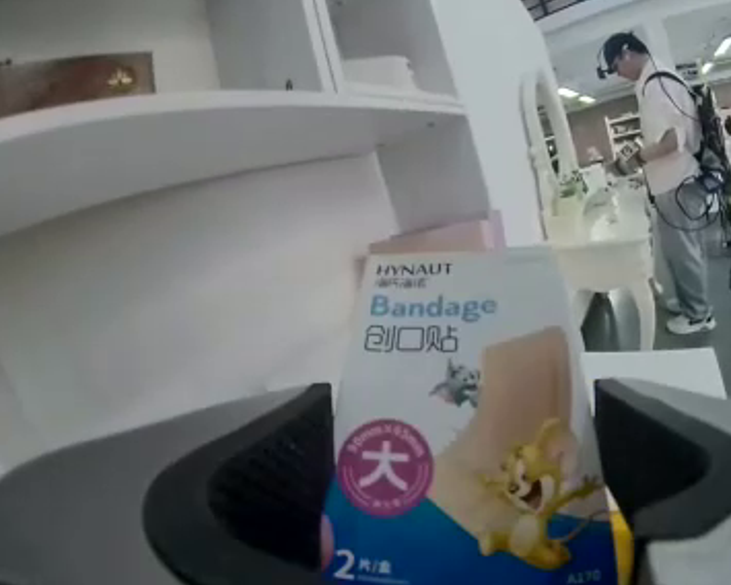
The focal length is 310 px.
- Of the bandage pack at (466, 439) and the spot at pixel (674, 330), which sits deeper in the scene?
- I think the spot at pixel (674, 330).
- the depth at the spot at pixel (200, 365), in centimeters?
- About 44.9cm.
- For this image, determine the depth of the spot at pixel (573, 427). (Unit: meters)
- Roughly 0.084m from the viewpoint.
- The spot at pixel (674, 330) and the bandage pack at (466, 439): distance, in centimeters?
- ~200.4cm
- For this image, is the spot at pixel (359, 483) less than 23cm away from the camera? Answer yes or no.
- Yes
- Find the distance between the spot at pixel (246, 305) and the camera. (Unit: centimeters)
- Its depth is about 49.3cm.
